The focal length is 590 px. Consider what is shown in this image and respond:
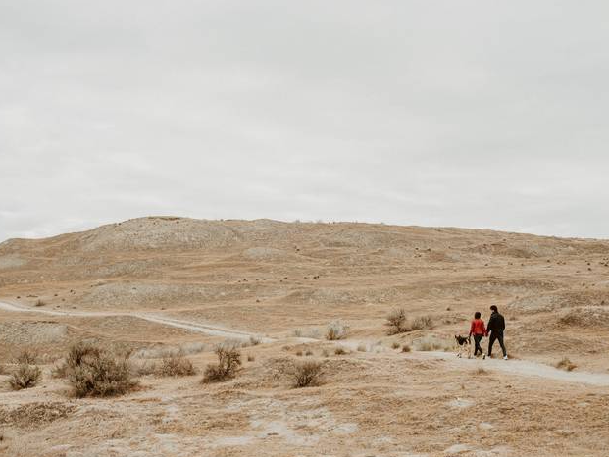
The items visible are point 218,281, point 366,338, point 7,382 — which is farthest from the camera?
point 218,281

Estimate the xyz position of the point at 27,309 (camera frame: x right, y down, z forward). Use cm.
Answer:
(-2230, 654, 4726)

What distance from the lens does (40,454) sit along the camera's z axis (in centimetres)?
1201

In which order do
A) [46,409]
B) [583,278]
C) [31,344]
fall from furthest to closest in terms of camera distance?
1. [583,278]
2. [31,344]
3. [46,409]

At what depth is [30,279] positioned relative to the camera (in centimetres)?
6922

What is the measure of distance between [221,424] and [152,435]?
1.59 meters

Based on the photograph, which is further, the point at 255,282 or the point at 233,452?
the point at 255,282

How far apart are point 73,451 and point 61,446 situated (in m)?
0.68

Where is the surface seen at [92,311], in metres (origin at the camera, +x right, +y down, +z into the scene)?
(-16.80, 6.59, 46.49)

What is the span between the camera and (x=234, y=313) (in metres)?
42.2

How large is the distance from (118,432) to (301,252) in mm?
58438

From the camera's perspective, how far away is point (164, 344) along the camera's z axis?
33.8 m

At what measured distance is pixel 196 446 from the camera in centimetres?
1227

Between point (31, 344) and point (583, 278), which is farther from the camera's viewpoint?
point (583, 278)

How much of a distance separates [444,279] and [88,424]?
38512mm

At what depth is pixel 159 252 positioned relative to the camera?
74832mm

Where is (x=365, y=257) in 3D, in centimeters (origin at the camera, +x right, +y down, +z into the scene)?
(684, 328, 6596)

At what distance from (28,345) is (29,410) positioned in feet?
75.0

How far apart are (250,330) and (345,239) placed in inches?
1561

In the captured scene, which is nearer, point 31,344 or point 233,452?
point 233,452

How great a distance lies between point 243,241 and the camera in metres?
79.8

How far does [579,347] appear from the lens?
67.6 ft

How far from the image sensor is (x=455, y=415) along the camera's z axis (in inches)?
489
